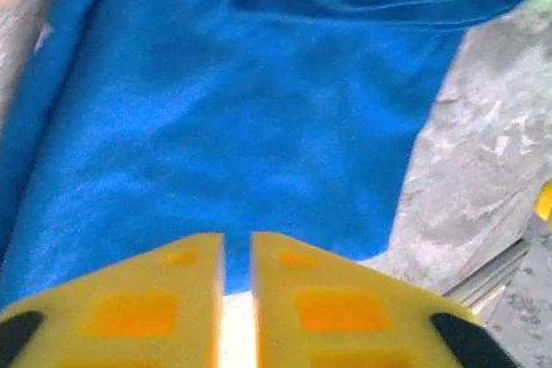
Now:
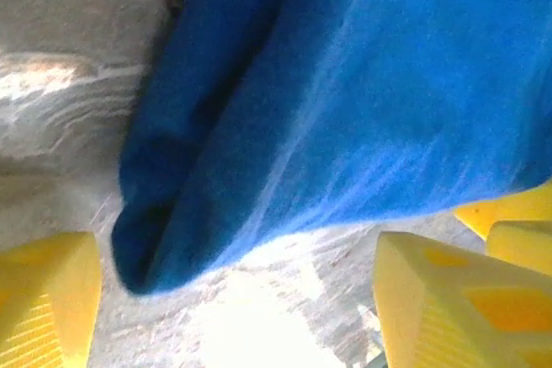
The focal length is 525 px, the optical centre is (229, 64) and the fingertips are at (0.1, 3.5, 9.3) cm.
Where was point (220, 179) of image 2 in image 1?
out of view
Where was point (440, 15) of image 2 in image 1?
[177, 183]
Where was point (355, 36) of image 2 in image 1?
[79, 223]
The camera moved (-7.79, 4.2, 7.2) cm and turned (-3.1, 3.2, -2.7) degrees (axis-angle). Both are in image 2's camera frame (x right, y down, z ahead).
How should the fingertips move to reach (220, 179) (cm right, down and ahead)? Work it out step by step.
Same point in image 1: out of view, so can't triangulate
Depth ≈ 8.6 cm
Right of the camera = (x − centre x) × depth ÷ focal length = (220 − 229) × 8.6 ÷ 525 = -0.1 cm
Down from the camera = (y − centre y) × depth ÷ focal length = (179 − 64) × 8.6 ÷ 525 = 1.9 cm
From the fingertips = (right, down, depth) − fingertips = (-0.1, 1.9, 8.6) − (0.1, 3.5, 9.3) = (-0.2, -1.6, -0.7) cm
Between the fingers? maybe
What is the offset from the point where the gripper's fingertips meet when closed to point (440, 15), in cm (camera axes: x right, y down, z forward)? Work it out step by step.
Same point in image 1: (177, 183)
Lens distortion: small
Corrected for the turn = (177, 183) rotated by (3.1, -3.2, 2.7) degrees = (143, 151)
Parallax in x = 143 − 440 = -297 px
Pixels from centre = 143 − 229 = -86 px
Depth = (focal length × move right − pixels from centre × move ahead) ÷ parallax = (525 × (-7.79) − (-86) × 7.2) ÷ (-297) = (-4089.75 − (-619.2)) ÷ (-297) = -3470.55 ÷ (-297) = 11.7 cm
Right of the camera = (x − centre x) × depth ÷ focal length = (440 − 229) × 11.7 ÷ 525 = 4.7 cm
Down from the camera = (y − centre y) × depth ÷ focal length = (15 − 64) × 11.7 ÷ 525 = -1.1 cm
From the fingertips = (right, down, depth) − fingertips = (4.7, -1.1, 11.7) − (0.1, 3.5, 9.3) = (4.6, -4.6, 2.4) cm
Between the fingers? no
